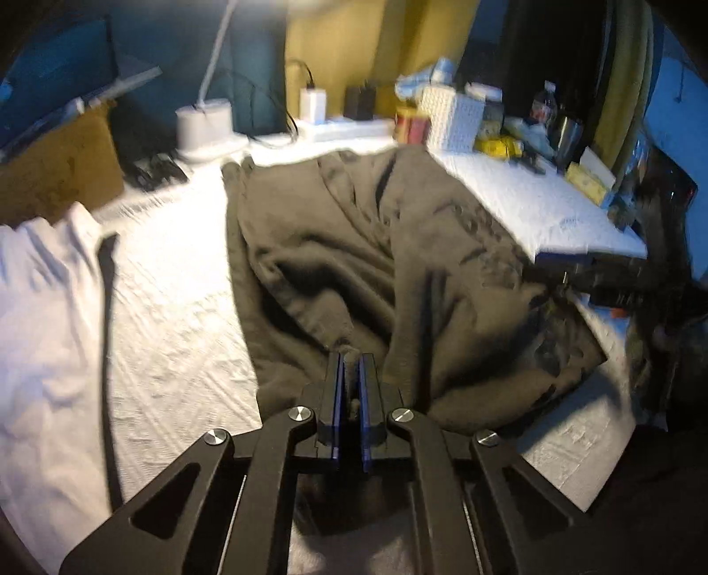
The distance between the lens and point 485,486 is five centimetres.
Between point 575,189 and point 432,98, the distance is forty-one centimetres.
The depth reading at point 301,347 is fifteen centimetres.
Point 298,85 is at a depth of thirty-four centimetres.
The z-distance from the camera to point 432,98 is thirty-seven centimetres.
